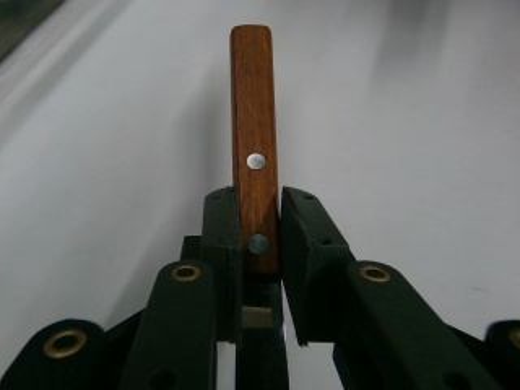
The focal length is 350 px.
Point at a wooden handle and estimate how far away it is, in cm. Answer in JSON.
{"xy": [254, 177], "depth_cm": 9.6}
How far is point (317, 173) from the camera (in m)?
0.157
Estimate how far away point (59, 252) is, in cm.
13.0
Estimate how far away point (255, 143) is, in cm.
9.9
